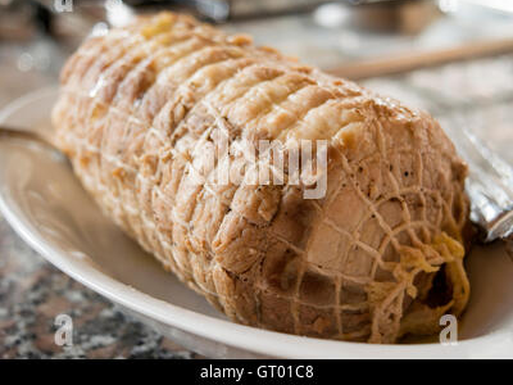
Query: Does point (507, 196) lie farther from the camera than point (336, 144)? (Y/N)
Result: Y
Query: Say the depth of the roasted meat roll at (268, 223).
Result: roughly 14.8 inches
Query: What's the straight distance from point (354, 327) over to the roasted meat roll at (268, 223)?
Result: roughly 2.3 inches
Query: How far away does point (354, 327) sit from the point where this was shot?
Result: roughly 15.5 inches
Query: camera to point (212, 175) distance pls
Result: roughly 15.5 inches
